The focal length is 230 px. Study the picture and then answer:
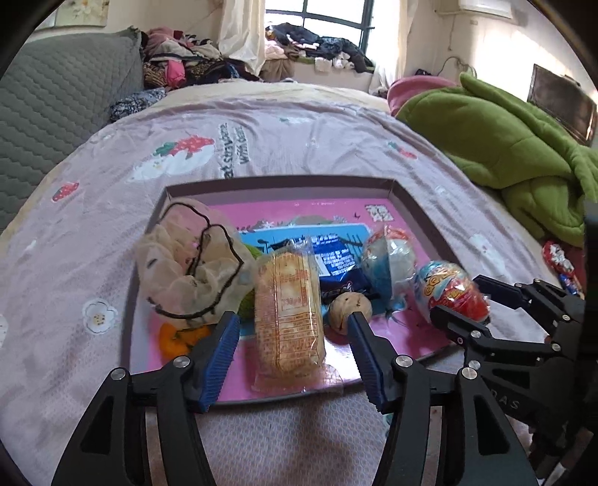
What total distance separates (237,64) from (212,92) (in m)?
0.999

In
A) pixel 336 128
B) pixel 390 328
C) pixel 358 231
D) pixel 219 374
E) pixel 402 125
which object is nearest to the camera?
pixel 219 374

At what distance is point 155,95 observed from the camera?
806 millimetres

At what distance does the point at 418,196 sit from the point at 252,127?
35.4 cm

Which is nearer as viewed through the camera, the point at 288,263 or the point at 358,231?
the point at 288,263

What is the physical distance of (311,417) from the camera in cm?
12.5

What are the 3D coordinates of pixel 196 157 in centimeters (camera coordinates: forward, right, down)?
(33.1, -16.4, -16.3)

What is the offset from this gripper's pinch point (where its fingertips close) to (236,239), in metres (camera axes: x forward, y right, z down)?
(0.028, -0.041, -0.047)

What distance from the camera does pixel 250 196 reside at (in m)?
0.262

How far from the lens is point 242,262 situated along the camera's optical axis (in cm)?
14.6

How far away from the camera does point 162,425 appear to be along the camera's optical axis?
4.4 cm

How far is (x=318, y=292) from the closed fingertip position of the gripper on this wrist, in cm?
2.5

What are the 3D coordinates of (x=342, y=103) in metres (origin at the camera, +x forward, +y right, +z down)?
(0.696, 0.171, -0.557)

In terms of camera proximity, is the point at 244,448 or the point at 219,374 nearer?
the point at 219,374

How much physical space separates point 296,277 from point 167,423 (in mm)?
109

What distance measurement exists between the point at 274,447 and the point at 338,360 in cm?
7.8

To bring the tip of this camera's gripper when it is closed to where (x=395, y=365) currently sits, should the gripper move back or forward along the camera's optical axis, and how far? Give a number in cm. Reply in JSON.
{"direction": "back", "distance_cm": 5.8}

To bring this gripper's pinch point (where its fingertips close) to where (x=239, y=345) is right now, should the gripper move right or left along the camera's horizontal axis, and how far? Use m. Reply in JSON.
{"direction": "left", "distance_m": 0.041}

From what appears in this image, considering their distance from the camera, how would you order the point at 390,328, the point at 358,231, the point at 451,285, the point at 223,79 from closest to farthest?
1. the point at 451,285
2. the point at 390,328
3. the point at 358,231
4. the point at 223,79

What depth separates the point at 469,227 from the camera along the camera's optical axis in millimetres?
287

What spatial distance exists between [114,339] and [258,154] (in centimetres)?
33.1

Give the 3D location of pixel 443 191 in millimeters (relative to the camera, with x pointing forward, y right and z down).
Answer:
(344, 267, -118)

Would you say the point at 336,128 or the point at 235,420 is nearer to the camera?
the point at 235,420

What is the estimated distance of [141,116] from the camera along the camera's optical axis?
0.507 m

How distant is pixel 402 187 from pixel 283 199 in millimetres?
159

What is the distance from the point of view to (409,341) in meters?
0.167

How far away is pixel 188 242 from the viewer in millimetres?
150
